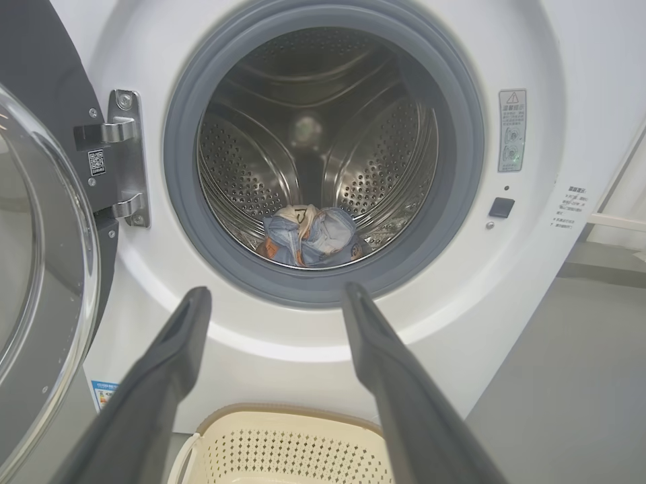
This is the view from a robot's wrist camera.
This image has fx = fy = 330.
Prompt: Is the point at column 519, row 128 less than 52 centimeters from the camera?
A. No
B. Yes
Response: B.

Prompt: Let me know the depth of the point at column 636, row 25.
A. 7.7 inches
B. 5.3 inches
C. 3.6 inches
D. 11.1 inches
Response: D.

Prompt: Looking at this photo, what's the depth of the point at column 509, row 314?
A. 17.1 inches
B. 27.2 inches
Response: A.

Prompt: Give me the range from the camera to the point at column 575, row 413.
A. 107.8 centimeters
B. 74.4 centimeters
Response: B.

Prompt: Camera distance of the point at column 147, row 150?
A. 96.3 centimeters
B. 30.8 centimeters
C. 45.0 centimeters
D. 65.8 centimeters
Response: B.

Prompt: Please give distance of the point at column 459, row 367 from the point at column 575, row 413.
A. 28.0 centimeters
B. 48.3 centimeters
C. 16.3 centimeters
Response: B.

